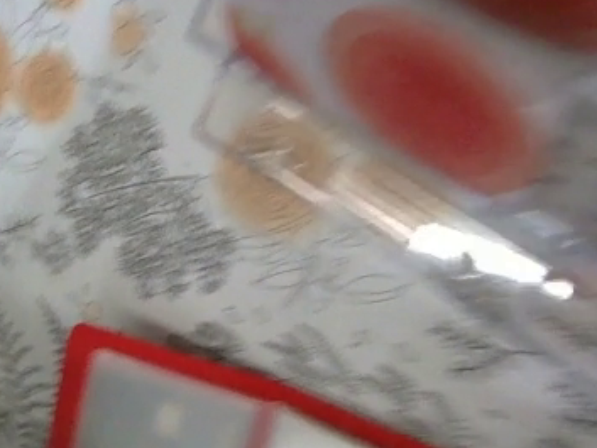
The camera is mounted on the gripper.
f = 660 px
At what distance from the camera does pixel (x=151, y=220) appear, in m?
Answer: 0.234
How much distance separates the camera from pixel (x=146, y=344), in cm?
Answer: 21.6
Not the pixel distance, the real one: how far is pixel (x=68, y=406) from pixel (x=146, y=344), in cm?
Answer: 3.5
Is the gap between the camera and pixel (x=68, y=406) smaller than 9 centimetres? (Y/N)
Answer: N
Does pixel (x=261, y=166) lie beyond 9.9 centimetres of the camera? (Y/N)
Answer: Y
